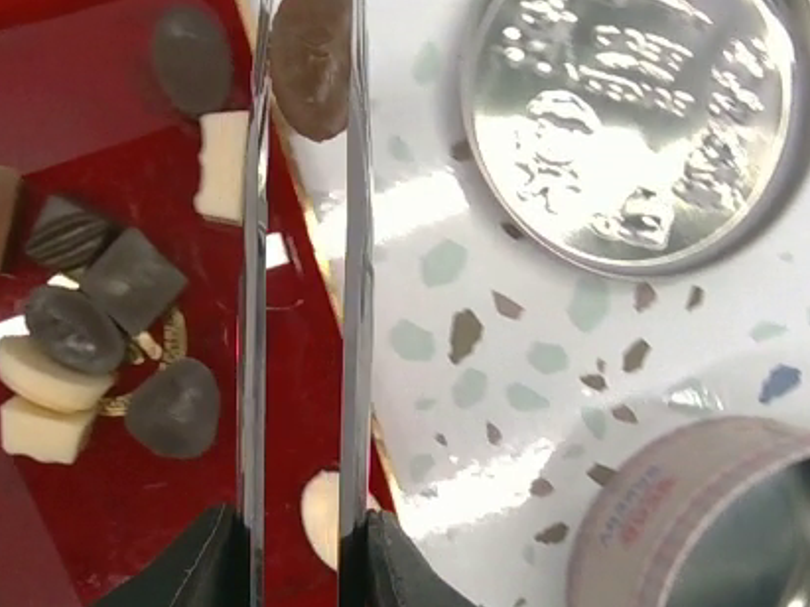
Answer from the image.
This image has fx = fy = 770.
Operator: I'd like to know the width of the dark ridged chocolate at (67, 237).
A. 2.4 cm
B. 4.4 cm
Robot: A
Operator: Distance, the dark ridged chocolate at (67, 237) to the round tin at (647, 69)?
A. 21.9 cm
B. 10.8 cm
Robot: A
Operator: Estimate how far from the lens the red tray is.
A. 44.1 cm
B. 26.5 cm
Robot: B
